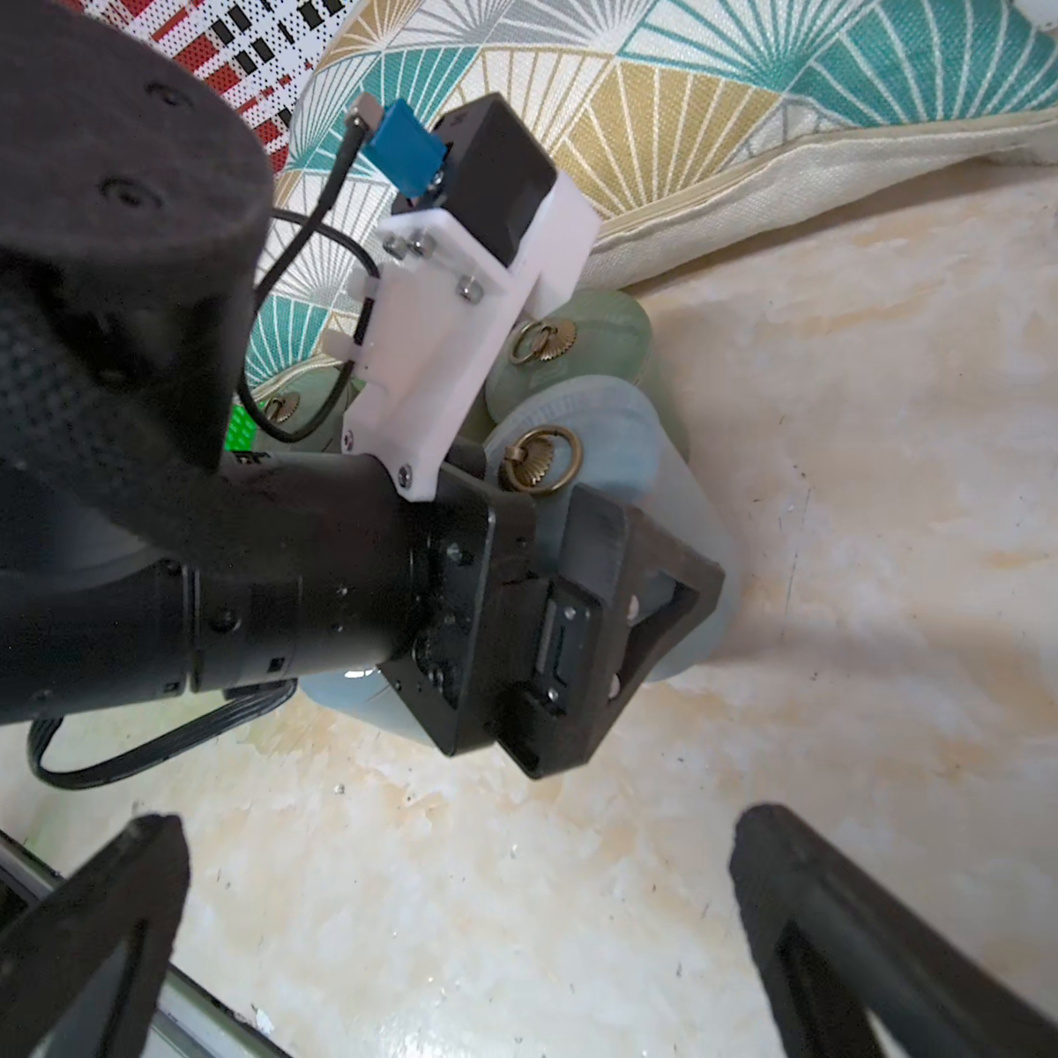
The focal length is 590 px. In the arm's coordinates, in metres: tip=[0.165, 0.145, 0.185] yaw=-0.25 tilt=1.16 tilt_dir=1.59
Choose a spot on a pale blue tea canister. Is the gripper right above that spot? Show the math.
Pale blue tea canister: pixel (607, 431)
Going straight down, the gripper lands at: (695, 927)
Offset right in the image ≈ 0.028 m (measured parallel to the ground, though from here the point appears left of the landing spot)
Offset up in the image ≈ 0.114 m
Image right, in the arm's axes = (cos(yaw), sin(yaw)) = (cos(-0.25), sin(-0.25)) = (0.969, -0.247)
Image up, in the arm's axes = (-sin(yaw), cos(yaw)) = (0.247, 0.969)
Move = offset right × image right + offset up × image up = 0.028 × (0.969, -0.247) + 0.114 × (0.247, 0.969) = (0.055, 0.104) m
New position = tip + move = (0.165, 0.145) + (0.055, 0.104) = (0.220, 0.249) m
Length of the move = √(0.055² + 0.104²) = 0.118 m
Lined up (within 0.02 m)? 0.118 ≥ 0.02, so no
